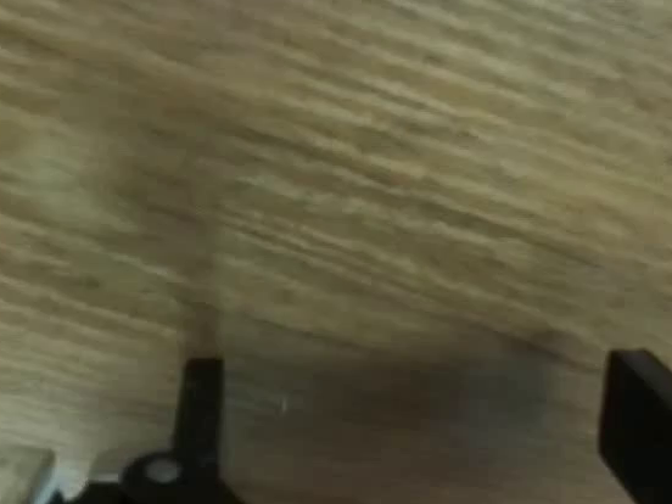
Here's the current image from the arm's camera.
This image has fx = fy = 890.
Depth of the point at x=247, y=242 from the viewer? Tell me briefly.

Depth: 0.162 m.

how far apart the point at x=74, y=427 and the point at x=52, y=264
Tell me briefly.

About 0.034 m.

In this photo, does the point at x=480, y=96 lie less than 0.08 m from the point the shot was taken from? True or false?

false

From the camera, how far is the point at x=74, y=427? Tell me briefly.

About 0.169 m.

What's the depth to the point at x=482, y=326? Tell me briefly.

0.177 m.

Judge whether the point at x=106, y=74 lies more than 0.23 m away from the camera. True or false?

false

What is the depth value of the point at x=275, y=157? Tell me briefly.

Roughly 0.158 m.

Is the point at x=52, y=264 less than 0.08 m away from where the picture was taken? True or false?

false

